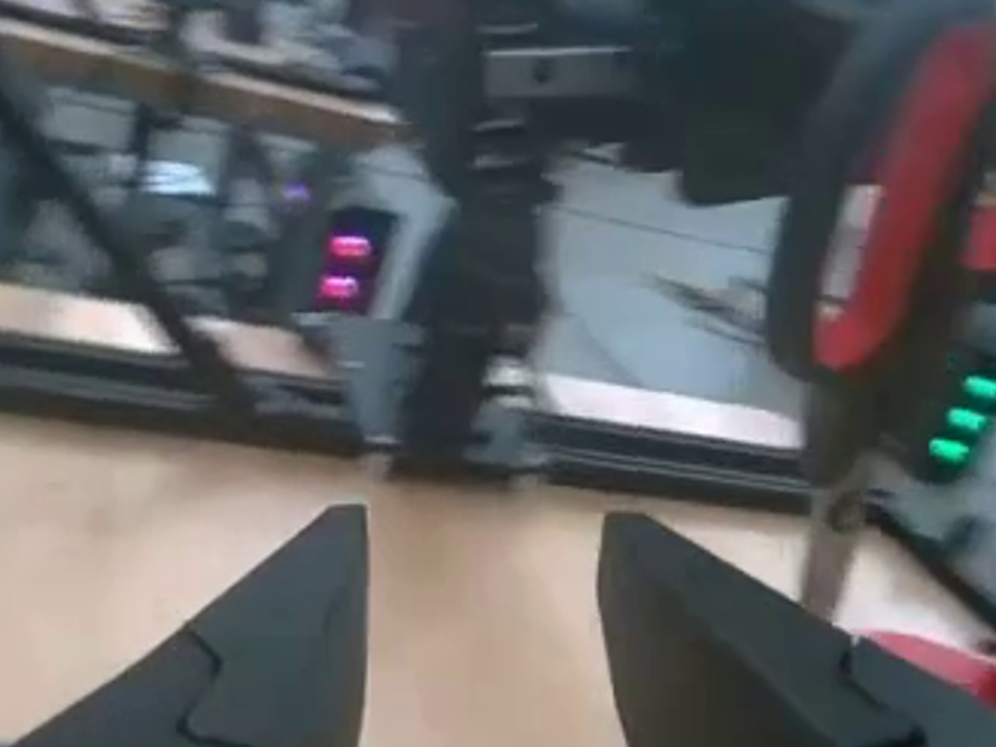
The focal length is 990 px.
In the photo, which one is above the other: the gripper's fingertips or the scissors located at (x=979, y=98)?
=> the scissors located at (x=979, y=98)
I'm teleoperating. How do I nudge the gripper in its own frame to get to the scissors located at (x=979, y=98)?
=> right by 0.104 m, then up by 0.043 m, then forward by 0.103 m
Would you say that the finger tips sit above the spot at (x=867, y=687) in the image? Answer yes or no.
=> yes
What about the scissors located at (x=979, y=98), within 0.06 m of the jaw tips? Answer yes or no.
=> no
